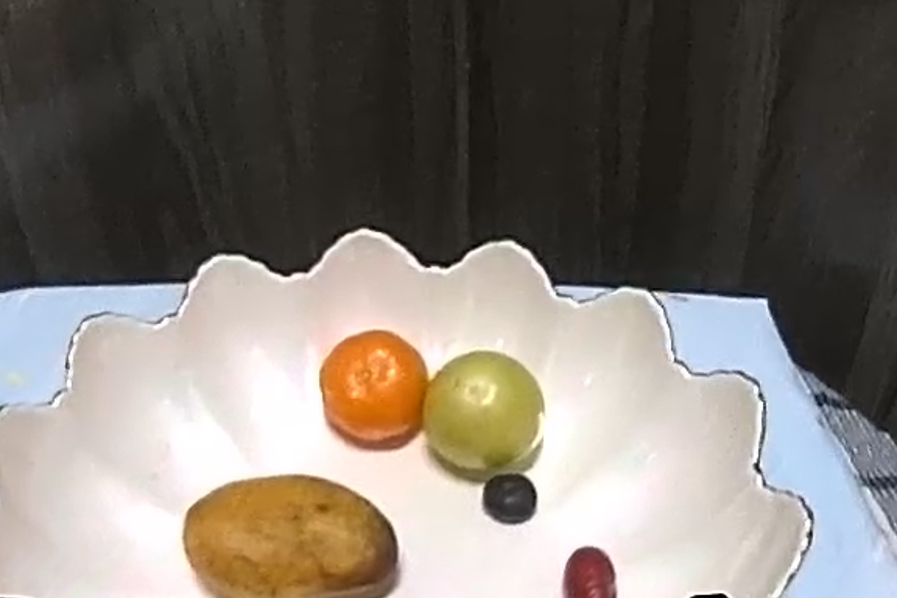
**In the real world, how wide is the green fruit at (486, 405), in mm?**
around 47 mm

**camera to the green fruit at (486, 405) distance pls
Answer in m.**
around 0.366 m

